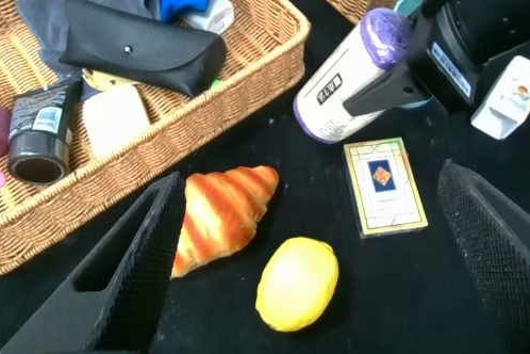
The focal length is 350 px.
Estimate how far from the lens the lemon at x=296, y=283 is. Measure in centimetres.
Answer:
26.5 centimetres.
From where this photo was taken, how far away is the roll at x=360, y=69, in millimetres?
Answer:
254 millimetres.
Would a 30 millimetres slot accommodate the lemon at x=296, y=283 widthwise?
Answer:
No.
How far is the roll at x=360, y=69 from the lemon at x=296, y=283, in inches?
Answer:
6.6 inches.
